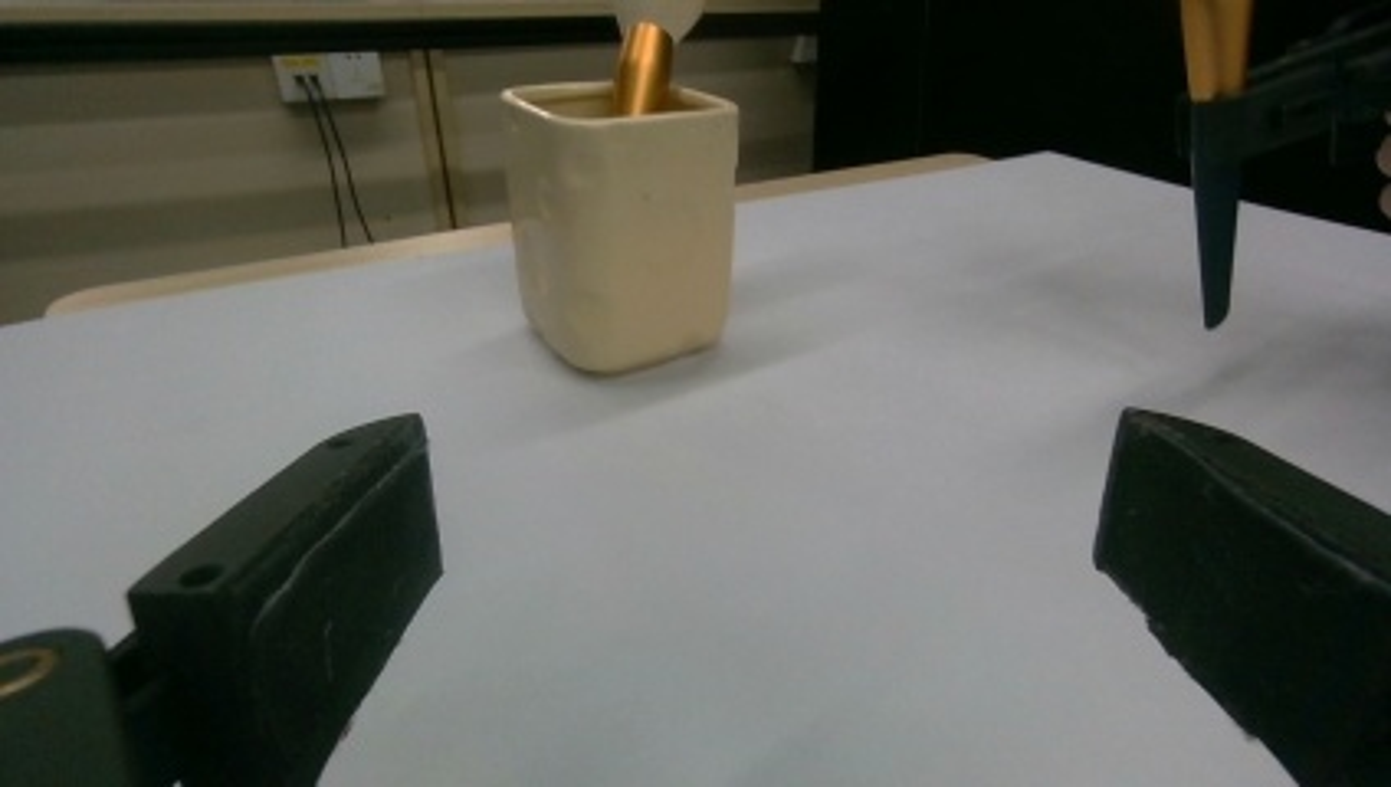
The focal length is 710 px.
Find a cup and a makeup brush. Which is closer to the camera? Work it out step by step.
Cup: pixel (621, 181), depth: about 26.5 cm
Makeup brush: pixel (651, 57), depth: about 30.5 cm
Depths: 26.5 < 30.5
Answer: cup
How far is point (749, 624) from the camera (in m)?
0.202
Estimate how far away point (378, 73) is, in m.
1.285
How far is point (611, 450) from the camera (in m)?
0.270
